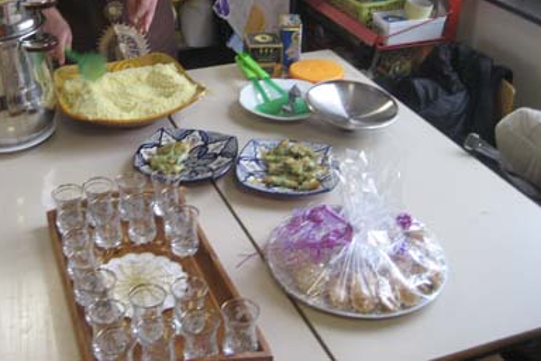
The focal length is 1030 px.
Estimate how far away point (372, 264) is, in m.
1.972
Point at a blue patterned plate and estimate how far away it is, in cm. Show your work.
Position in the image: (199, 157)
Opposite edges: (137, 151), (237, 154)
Size in the image = sqrt((237 - 137)**2 + (154 - 151)**2) = 100 px
Real size ~ 22.7 cm
Depth = focal length * real size / size in the image = 1030 * 22.7 / 100 = 233.8 cm
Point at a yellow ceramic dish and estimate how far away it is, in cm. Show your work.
Position in the image: (117, 66)
Opposite edges: (57, 95), (203, 86)
Size in the image = sqrt((203 - 57)**2 + (95 - 86)**2) = 146 px
Real size ~ 37.8 cm
Depth = focal length * real size / size in the image = 1030 * 37.8 / 146 = 266.7 cm
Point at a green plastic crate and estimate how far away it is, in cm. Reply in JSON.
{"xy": [352, 3], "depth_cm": 356.1}
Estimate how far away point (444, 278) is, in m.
1.973
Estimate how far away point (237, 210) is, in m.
2.187
